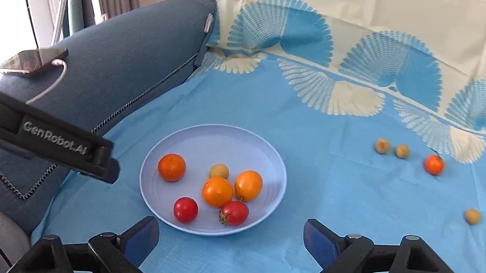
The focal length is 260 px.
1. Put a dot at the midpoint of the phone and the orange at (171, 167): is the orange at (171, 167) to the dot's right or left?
Right.
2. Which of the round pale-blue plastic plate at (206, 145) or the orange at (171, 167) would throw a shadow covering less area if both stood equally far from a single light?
The orange.
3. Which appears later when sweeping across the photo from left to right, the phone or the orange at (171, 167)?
The orange.
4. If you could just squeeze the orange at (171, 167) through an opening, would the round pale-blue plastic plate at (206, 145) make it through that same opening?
No.
